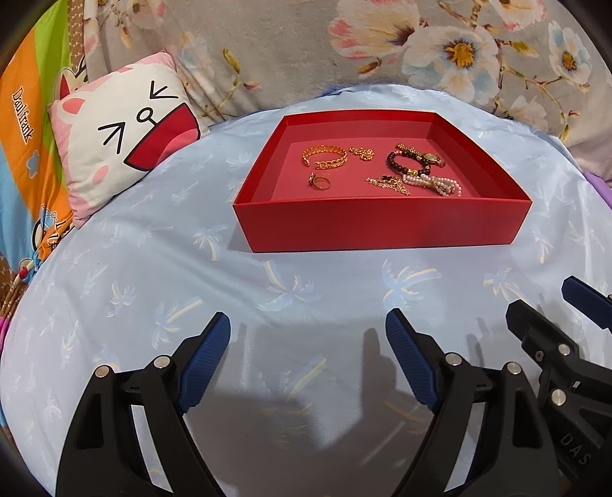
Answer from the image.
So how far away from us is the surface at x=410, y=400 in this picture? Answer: 3.9 inches
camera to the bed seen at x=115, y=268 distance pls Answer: 8.0 inches
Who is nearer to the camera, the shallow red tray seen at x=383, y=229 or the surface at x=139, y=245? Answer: The shallow red tray seen at x=383, y=229
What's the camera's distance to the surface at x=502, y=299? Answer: 5.0 inches
